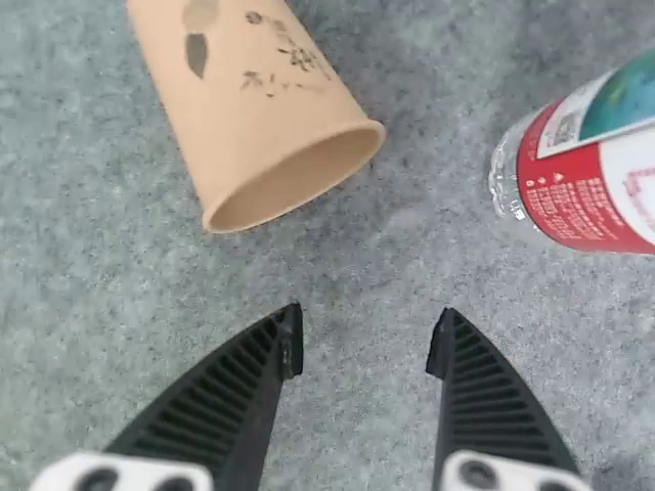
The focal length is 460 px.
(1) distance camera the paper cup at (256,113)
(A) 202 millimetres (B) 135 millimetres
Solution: B
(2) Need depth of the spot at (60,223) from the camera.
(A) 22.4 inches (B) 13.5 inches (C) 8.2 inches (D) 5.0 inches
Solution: C
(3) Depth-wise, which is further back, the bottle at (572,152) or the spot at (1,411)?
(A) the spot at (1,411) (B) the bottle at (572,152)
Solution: A
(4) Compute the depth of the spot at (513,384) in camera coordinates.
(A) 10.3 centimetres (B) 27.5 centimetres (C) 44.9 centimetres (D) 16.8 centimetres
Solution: A
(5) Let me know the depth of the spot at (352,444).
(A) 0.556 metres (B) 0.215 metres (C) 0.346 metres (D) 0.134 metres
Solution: B
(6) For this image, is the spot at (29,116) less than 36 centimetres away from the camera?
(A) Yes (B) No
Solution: A
